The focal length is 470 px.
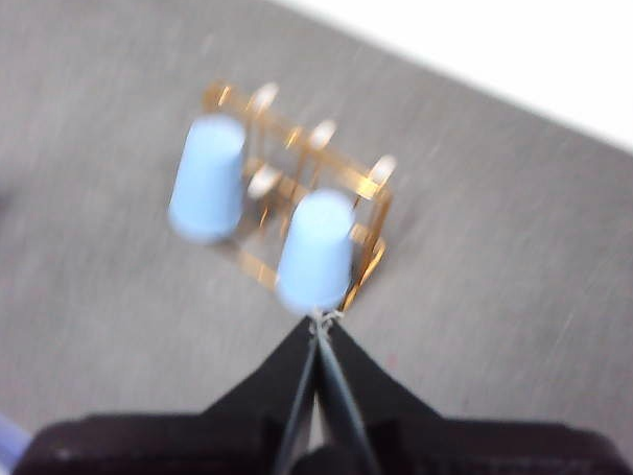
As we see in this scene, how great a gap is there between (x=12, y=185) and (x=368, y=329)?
0.477m

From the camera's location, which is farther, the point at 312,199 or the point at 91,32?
the point at 91,32

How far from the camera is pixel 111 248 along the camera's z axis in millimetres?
564

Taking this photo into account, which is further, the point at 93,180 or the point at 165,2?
the point at 165,2

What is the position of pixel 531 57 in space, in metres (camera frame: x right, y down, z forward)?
(0.336, -0.282, 0.736)

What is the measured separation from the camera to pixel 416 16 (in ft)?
2.561

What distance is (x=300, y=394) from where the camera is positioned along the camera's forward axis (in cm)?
9.1

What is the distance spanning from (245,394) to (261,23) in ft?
2.818

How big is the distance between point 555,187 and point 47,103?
0.748 m

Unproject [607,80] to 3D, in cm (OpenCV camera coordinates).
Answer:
(43.8, -23.6, 70.5)

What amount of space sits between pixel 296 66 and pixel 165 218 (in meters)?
0.360

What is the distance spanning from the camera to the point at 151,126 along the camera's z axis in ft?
2.229

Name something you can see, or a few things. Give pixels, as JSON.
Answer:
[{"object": "rack", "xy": [369, 186]}]

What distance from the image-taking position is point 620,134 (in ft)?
2.478

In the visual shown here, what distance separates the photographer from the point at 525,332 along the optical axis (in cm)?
56.0

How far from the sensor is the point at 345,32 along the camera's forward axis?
2.783 ft

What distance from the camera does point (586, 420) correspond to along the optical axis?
509 mm

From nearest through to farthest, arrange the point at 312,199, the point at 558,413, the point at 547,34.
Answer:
1. the point at 312,199
2. the point at 558,413
3. the point at 547,34
